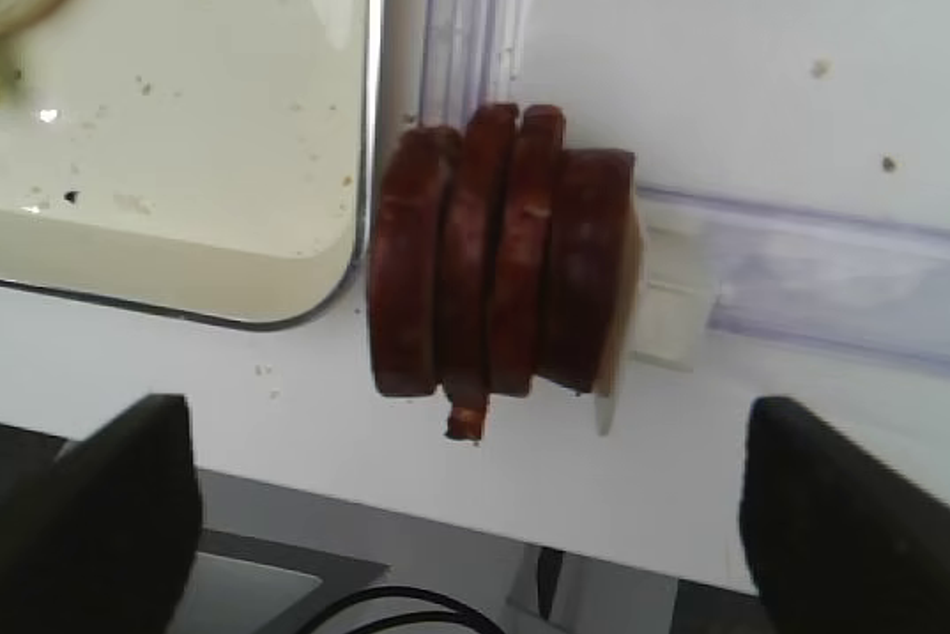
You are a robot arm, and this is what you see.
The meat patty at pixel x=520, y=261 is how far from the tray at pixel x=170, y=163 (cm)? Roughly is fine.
12 cm

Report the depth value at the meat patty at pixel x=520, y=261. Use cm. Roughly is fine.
15 cm

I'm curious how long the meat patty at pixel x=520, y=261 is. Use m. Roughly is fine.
0.06 m

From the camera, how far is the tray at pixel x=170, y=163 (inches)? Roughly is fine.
9 in

